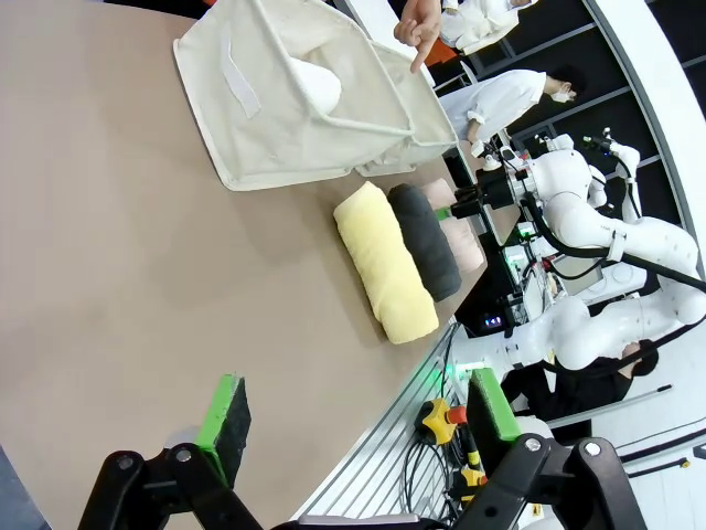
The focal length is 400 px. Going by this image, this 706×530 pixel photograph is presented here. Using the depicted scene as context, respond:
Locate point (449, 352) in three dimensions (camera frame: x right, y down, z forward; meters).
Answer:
(0.271, 0.227, 1.079)

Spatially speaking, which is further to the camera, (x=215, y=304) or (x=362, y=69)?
(x=362, y=69)

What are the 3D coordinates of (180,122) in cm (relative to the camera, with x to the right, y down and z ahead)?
(-18.5, -16.1, 38.4)

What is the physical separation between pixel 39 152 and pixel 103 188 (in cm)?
6.8

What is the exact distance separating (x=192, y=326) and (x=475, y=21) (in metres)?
3.127

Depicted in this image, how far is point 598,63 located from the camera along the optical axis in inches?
122.49

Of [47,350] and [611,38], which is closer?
[47,350]

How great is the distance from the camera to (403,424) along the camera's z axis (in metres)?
0.789

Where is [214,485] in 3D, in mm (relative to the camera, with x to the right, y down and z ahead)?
(-32, 49, 79)

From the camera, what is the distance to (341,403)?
0.447 m

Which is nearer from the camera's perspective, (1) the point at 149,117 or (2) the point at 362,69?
(1) the point at 149,117

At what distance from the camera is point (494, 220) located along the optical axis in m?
1.974

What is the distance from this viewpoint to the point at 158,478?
84 mm

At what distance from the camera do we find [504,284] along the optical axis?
1.947 meters

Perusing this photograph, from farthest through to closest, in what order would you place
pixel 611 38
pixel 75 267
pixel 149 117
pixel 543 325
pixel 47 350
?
1. pixel 611 38
2. pixel 543 325
3. pixel 149 117
4. pixel 75 267
5. pixel 47 350

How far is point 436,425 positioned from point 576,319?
427mm

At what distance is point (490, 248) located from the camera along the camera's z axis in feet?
6.442

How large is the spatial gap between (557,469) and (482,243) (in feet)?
6.586

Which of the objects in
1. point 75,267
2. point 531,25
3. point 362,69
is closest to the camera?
point 75,267

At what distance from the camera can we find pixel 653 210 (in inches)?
125.60

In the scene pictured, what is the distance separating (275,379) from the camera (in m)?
0.383

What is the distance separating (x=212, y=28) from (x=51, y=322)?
34.4 cm

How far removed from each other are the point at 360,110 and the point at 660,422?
10.492ft
